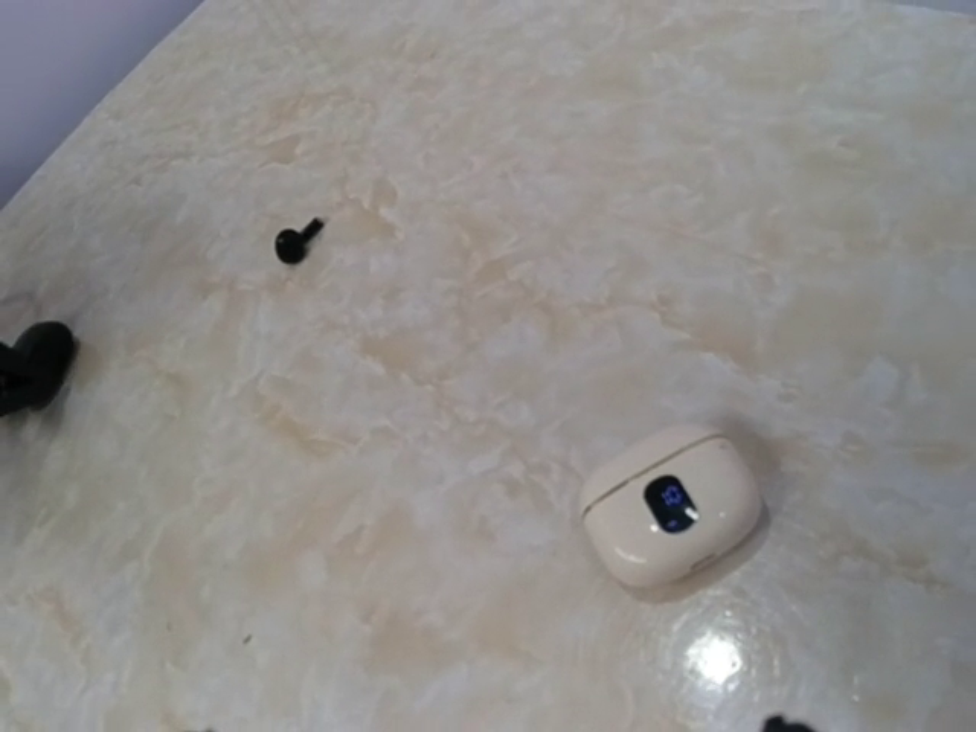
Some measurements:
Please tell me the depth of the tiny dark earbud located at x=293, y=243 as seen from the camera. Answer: About 39.7 centimetres.
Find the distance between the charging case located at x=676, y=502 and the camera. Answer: About 22.7 centimetres.
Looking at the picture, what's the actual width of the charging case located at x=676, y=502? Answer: About 5.3 centimetres.
